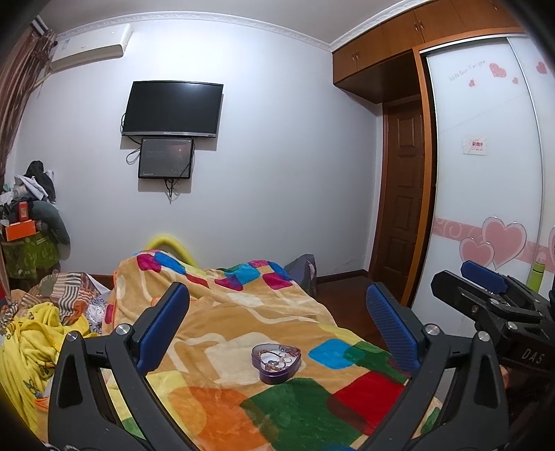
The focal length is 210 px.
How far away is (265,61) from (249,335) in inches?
78.02

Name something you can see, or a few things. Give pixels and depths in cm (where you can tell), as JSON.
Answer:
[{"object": "wardrobe", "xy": [485, 173]}, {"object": "purple heart-shaped tin", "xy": [276, 362], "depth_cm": 36.4}, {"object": "colourful blanket", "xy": [242, 326], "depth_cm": 48.6}]

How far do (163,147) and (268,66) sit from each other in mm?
1140

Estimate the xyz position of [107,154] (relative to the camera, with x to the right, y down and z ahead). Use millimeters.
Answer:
(-1277, -517, 1153)

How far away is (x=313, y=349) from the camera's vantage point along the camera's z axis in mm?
428

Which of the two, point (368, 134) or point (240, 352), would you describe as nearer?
point (240, 352)

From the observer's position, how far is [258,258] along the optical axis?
180.5cm

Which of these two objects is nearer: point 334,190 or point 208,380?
point 208,380

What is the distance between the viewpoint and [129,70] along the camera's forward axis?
1.051 m

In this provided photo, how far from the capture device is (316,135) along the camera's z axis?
180.9 cm

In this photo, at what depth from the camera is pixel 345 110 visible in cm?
188.9

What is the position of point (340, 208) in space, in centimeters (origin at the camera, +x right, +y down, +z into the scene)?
(61.9, -15.2, 205.6)

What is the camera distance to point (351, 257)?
2.259 m

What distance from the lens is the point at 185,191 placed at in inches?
57.86

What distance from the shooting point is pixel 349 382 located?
304 millimetres

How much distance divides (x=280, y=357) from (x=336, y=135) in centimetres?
197.1

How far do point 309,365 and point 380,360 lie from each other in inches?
6.54

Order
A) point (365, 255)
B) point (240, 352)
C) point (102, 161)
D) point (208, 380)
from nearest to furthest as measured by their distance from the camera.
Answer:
point (208, 380)
point (240, 352)
point (102, 161)
point (365, 255)
